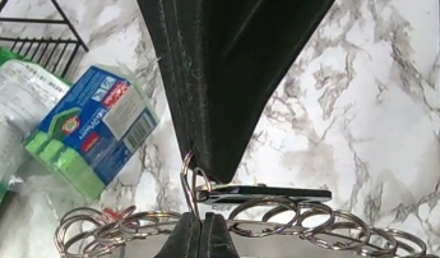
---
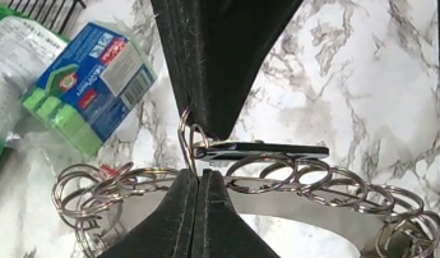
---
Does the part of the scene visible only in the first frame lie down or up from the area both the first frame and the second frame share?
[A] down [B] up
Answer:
B
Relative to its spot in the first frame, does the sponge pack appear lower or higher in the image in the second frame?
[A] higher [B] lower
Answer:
A
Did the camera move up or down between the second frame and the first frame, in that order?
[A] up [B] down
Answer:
A
